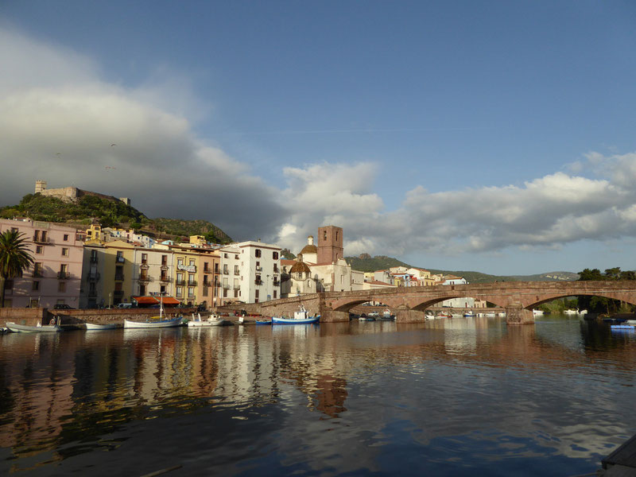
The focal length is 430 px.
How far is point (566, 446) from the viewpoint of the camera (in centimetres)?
1152

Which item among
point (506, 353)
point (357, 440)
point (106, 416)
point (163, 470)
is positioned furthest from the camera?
point (506, 353)

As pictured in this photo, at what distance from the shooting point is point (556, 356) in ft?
101

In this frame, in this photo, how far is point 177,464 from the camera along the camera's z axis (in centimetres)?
1018

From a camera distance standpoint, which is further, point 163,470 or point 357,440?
point 357,440

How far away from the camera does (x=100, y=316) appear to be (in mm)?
62375

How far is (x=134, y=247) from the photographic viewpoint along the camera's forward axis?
75.4 meters

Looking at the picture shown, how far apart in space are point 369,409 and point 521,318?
59349 millimetres

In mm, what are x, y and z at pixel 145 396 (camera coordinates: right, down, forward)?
(-6981, 6401, 17328)

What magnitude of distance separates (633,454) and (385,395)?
10289mm

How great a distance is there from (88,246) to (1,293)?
15.1m

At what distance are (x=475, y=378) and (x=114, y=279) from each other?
66.9 metres

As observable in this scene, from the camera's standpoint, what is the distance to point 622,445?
8.52 m

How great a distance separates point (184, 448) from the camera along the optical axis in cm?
1131

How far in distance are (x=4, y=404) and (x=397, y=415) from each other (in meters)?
14.5

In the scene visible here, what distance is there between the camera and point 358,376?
22.1 m

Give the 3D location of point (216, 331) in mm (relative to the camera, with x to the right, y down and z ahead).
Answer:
(-13909, 12709, 58625)

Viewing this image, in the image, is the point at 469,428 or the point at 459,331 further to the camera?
the point at 459,331

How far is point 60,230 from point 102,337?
87.2 ft

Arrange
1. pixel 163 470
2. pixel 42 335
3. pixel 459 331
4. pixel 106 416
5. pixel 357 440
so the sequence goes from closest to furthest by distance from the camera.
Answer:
pixel 163 470 → pixel 357 440 → pixel 106 416 → pixel 42 335 → pixel 459 331

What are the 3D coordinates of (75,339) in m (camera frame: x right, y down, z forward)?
(-24.50, 10.22, 43.09)

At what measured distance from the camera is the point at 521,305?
64125 mm

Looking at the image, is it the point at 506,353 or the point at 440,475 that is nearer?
the point at 440,475
